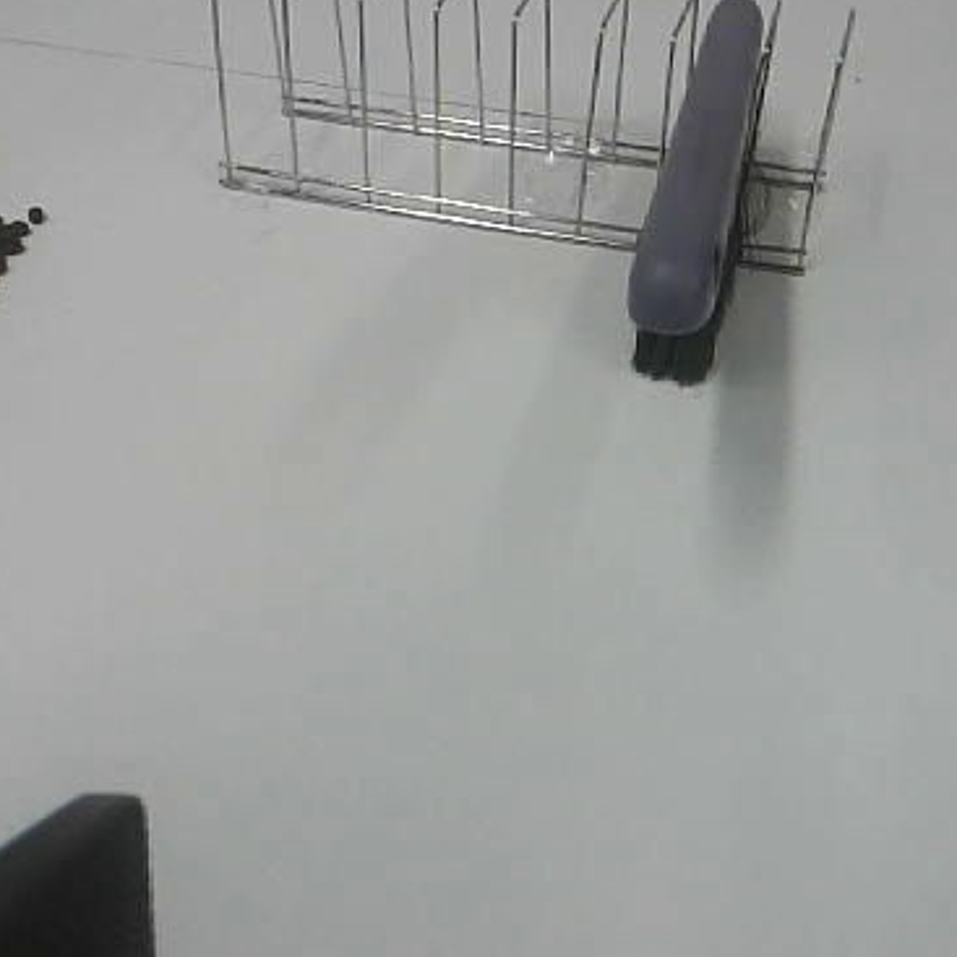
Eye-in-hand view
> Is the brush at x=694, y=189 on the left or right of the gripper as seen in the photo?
In this image, the brush at x=694, y=189 sits on the gripper's right.
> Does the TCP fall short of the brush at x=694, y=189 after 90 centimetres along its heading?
no
